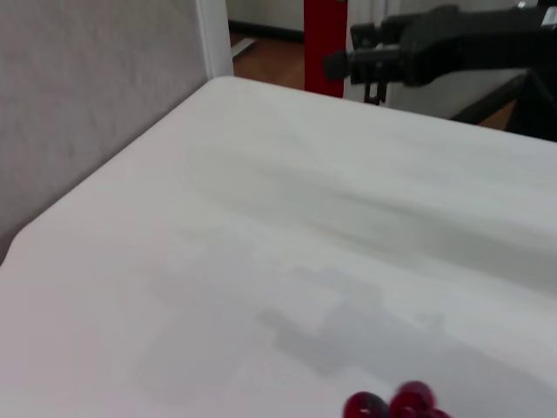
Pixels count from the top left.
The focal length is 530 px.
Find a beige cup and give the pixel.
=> There isn't a beige cup in this view.
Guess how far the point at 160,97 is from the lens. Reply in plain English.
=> 72.4 cm.
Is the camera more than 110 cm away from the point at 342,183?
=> no
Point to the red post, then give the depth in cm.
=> 323,43, 169.6 cm
